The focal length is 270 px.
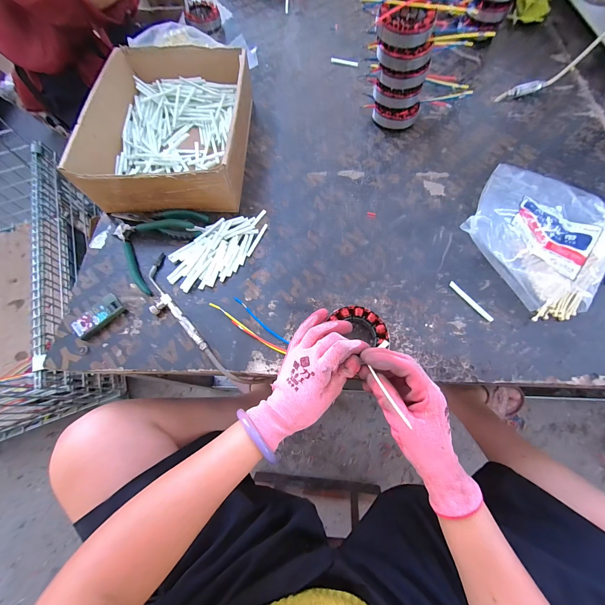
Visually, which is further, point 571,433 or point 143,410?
point 571,433

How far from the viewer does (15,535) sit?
77.8 centimetres

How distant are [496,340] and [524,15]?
828 mm

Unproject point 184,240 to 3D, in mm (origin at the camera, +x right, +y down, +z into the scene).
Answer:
(-190, -99, 430)

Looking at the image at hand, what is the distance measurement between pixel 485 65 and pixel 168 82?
0.687 metres

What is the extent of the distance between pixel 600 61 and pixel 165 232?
96.1 cm

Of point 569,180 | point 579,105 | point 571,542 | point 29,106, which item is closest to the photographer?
point 571,542

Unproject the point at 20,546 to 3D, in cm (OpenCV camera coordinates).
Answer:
(-82.0, 70.8, 77.7)

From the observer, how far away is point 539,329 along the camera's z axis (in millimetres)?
367

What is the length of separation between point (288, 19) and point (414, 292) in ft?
2.613

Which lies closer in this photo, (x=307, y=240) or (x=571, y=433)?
(x=307, y=240)

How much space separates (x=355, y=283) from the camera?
0.404 metres

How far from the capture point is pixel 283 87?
586mm

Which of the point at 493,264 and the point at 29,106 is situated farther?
the point at 29,106

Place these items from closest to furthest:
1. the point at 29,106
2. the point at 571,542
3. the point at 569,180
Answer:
the point at 571,542, the point at 569,180, the point at 29,106

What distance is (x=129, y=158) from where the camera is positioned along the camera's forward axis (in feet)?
1.571

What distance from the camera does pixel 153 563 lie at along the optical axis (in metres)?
0.229

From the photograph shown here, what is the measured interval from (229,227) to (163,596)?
455 mm

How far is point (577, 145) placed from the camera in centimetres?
49.3

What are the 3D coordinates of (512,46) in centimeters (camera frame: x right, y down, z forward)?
(49.5, -60.2, 63.0)

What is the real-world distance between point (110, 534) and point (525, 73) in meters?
1.009

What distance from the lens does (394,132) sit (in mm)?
528

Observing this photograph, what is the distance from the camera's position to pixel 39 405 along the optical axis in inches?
27.23
